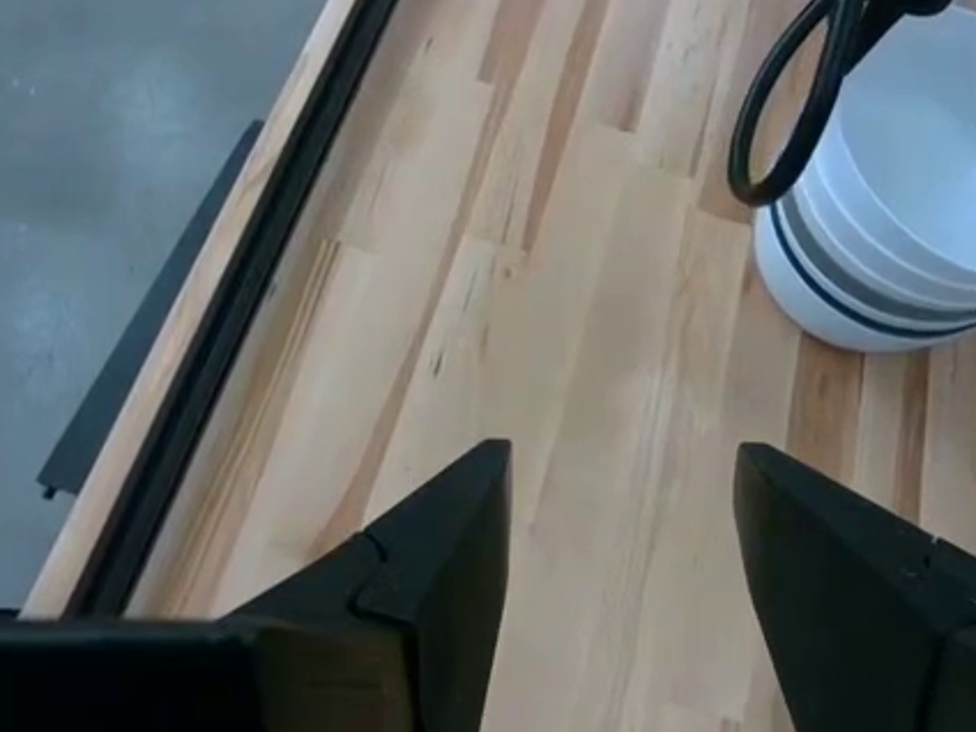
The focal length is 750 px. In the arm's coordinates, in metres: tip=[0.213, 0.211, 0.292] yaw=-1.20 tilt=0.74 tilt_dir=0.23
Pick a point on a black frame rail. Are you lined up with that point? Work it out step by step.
Black frame rail: pixel (157, 473)
Spot straight below the gripper: (518, 603)
Gap right in the image ≈ -0.189 m
Gap up in the image ≈ 0.061 m
Image right, in the arm's axes = (cos(yaw), sin(yaw)) = (cos(-1.20), sin(-1.20)) = (0.362, -0.932)
Image up, in the arm's axes = (-sin(yaw), cos(yaw)) = (0.932, 0.362)
Move = gap right × image right + gap up × image up = -0.189 × (0.362, -0.932) + 0.061 × (0.932, 0.362) = (-0.012, 0.198) m
New position = tip + move = (0.213, 0.211) + (-0.012, 0.198) = (0.201, 0.409) m
Length of the move = √((-0.012)² + 0.198²) = 0.198 m
Lined up (within 0.02 m)? 0.198 ≥ 0.02, so no
